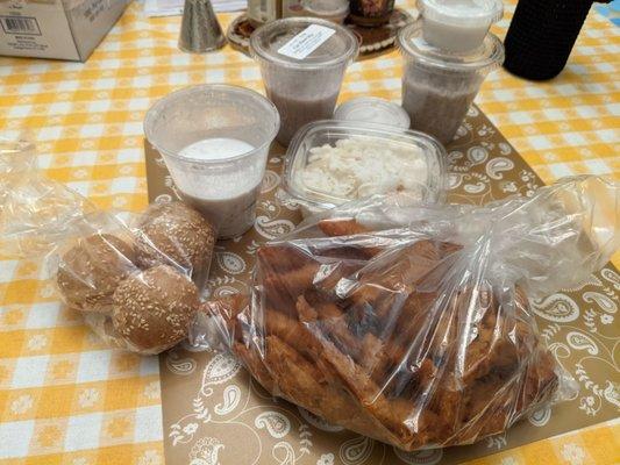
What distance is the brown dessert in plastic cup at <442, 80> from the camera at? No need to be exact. 22 inches.
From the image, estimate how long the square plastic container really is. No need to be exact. 5 inches.
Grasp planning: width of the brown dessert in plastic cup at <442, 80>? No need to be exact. 4 inches.
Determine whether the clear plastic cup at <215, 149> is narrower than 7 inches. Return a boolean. True
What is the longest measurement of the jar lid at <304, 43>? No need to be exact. 4 inches.
